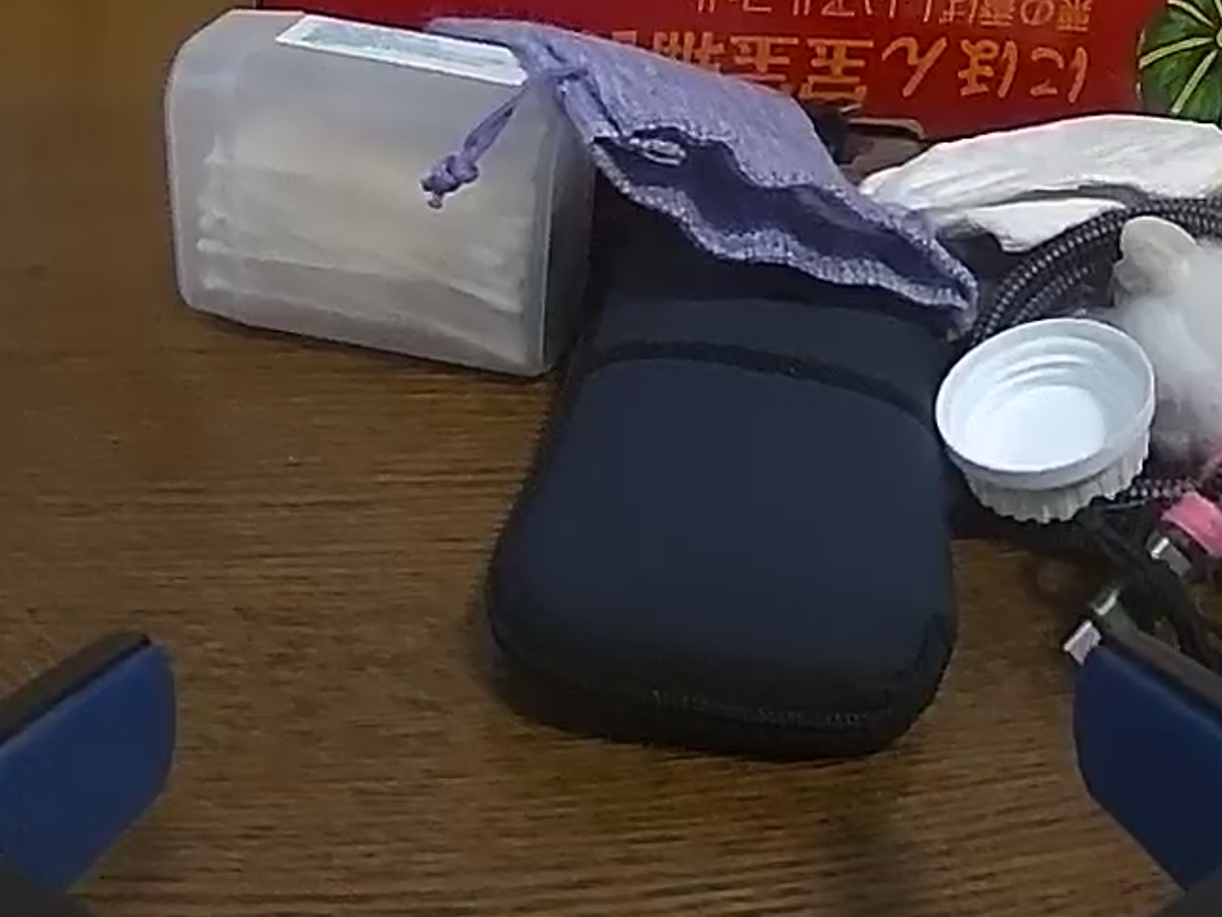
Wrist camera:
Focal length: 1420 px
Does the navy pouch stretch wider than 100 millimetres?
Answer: no
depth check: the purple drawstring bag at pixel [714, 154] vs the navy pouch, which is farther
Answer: the purple drawstring bag
